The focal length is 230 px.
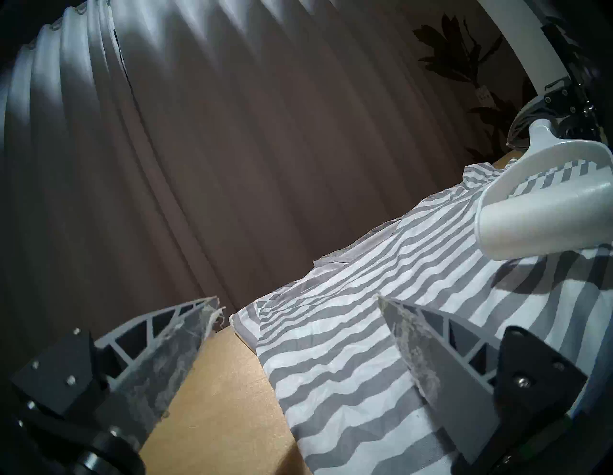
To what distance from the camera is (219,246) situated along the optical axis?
37.65 inches

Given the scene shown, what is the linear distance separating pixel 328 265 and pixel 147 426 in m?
0.38

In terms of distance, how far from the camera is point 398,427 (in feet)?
0.33

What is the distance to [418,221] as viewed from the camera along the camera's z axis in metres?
0.42

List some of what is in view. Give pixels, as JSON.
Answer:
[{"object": "roller", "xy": [544, 216]}]

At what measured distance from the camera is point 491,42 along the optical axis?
0.94 metres

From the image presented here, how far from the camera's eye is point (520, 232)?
0.13m

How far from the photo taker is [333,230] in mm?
1123

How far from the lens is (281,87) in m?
1.09

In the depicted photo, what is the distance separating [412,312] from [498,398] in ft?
0.15

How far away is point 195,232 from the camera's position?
0.93 meters

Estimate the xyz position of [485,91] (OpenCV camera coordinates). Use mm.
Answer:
(997, -786, 1052)

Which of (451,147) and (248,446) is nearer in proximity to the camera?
(248,446)

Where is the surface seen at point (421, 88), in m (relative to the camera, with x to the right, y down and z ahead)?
(0.725, -0.896, 1.280)

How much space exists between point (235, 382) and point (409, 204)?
3.983 ft

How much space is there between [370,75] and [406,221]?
1.14 m

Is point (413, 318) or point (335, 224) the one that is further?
point (335, 224)
